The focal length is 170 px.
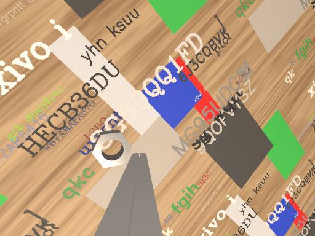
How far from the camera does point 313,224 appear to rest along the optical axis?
248mm

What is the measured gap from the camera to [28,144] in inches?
4.72

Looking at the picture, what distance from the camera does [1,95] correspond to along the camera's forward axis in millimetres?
112

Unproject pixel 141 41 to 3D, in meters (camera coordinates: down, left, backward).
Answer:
(-0.064, 0.013, -0.140)

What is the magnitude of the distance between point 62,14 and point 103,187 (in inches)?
5.37

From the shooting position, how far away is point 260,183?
0.203 metres

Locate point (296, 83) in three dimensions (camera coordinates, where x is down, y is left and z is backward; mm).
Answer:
(-43, -173, -208)

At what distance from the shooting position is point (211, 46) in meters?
0.162

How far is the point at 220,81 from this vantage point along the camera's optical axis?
0.170 metres

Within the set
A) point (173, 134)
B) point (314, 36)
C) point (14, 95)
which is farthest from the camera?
point (314, 36)

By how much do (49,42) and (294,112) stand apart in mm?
270

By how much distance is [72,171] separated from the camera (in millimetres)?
131

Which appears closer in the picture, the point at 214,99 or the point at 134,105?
the point at 134,105

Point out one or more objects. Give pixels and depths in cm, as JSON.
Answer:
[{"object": "nut", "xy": [115, 157], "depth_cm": 13.3}]

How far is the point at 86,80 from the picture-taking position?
12.8cm

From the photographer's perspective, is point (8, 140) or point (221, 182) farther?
point (221, 182)

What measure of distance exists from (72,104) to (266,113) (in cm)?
20.3

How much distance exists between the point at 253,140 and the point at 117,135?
15.5 cm
